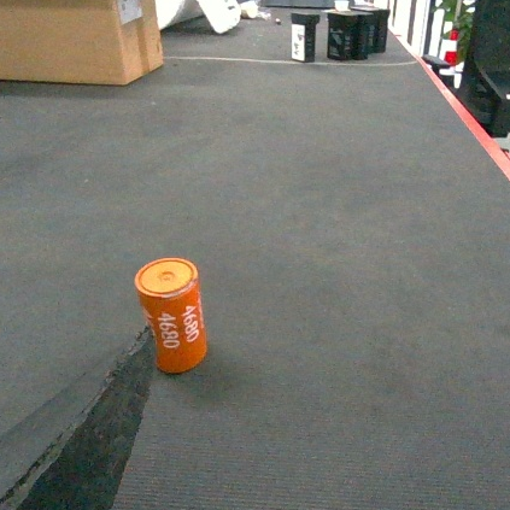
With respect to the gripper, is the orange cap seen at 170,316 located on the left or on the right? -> left
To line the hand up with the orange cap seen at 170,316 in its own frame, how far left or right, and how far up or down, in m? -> left 0.103 m, down 0.153 m
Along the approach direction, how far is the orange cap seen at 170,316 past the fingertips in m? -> 0.197 m
